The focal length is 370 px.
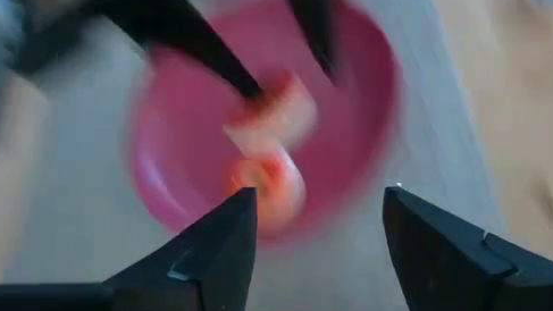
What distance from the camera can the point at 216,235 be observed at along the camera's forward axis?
0.075m

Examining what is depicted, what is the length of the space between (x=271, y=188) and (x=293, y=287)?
0.197 feet

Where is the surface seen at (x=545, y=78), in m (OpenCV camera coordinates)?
(0.163, -0.046, 0.214)

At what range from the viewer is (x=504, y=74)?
224mm

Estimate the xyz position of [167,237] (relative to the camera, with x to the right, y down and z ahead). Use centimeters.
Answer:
(-7.7, 5.8, 26.8)

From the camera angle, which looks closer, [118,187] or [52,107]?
[118,187]

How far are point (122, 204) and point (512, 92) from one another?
0.937ft

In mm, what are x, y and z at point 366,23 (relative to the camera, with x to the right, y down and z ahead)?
(61, -89, 245)

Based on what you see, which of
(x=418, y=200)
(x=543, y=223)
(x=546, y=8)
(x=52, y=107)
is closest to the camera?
(x=418, y=200)

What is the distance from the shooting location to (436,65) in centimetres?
24.2

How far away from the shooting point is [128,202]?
29.2 cm

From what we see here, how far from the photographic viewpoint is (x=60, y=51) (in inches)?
5.38

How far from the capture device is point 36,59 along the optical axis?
5.28 inches

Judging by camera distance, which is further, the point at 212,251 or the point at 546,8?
the point at 546,8

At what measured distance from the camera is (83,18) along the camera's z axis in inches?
5.35

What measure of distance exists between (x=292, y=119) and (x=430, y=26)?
0.138 m

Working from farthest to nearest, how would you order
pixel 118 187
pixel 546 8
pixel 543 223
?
pixel 118 187
pixel 546 8
pixel 543 223

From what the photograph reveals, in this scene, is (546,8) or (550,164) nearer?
(550,164)

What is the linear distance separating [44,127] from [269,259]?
26.9 centimetres

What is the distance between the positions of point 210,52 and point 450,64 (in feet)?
0.545

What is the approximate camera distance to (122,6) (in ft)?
0.458

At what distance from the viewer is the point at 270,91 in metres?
0.184

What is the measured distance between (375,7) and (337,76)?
0.068 metres
